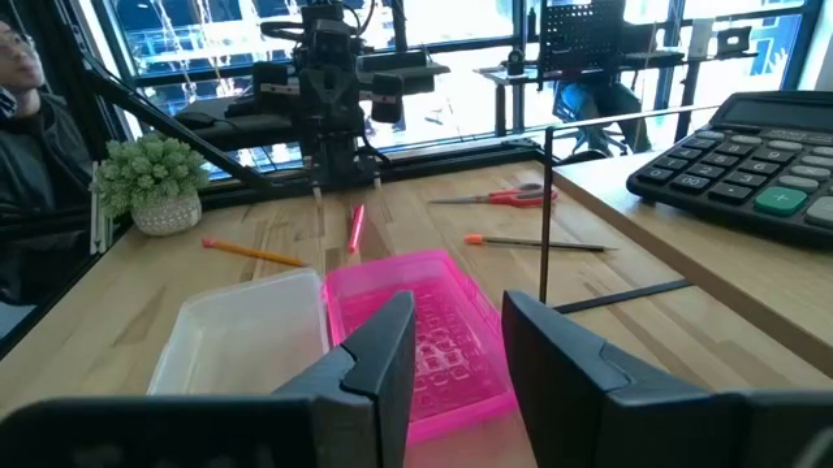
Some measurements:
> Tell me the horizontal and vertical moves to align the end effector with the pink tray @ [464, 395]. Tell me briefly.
Adjust 2.1 cm to the right and 17.3 cm down.
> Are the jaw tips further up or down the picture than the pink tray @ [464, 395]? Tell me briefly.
The jaw tips are further up in the picture.
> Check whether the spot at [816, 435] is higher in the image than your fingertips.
No.
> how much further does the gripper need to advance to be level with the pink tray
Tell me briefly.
About 16.4 cm, forward only.
